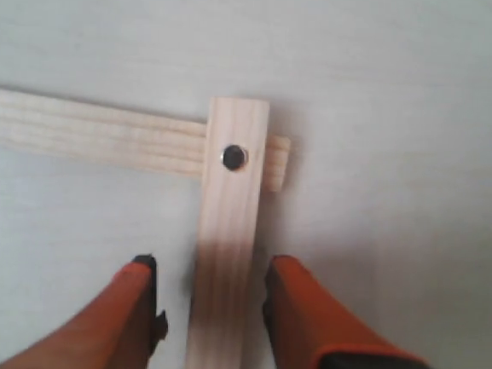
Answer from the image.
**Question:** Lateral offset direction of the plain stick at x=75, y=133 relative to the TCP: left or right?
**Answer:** Pretty sure it's left.

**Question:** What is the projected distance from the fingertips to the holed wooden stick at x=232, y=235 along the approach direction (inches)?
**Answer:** Estimated 0.3 in.

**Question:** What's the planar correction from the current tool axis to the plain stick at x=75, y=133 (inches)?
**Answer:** It's 1.6 in to the left and 1.6 in up.

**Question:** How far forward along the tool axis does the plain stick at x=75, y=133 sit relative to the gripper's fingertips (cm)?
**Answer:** Something like 1.6 cm.

